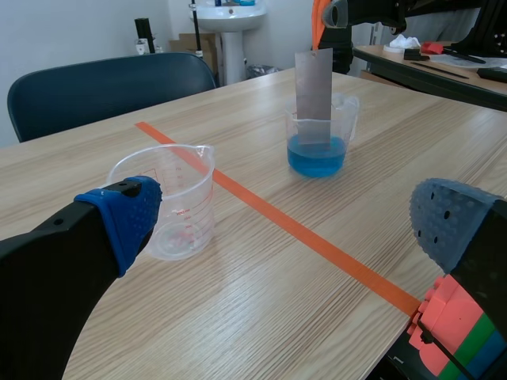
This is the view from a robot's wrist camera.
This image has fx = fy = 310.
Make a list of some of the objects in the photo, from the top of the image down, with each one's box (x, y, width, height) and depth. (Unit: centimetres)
white pedestal sink: [196, 0, 70, 85]; 219.4 cm
cardboard box: [169, 33, 49, 41]; 221.6 cm
white crumpled tissue: [389, 34, 32, 15]; 96.1 cm
red object: [421, 42, 23, 13]; 97.6 cm
metal plate: [295, 48, 38, 95]; 35.9 cm
dark blue chair: [7, 52, 208, 90]; 60.1 cm
clear plastic measuring cup: [285, 93, 74, 84]; 38.5 cm
orange tape strip: [135, 122, 286, 194]; 26.4 cm
clear plastic measuring cup: [107, 144, 108, 116]; 27.2 cm

